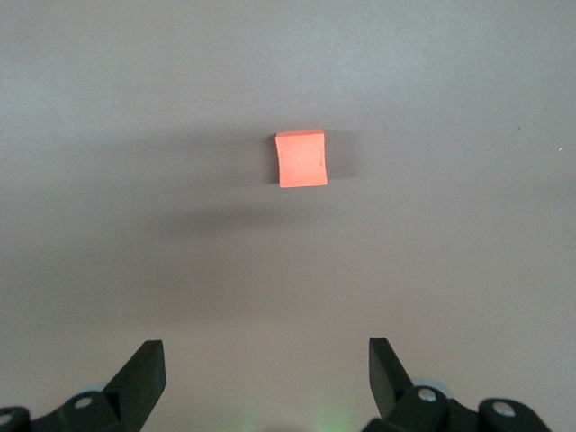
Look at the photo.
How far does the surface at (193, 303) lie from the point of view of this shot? 562 millimetres
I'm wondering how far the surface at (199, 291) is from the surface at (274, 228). 162 millimetres
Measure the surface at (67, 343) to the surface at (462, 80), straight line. 736 millimetres
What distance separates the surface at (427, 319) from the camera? 561 millimetres
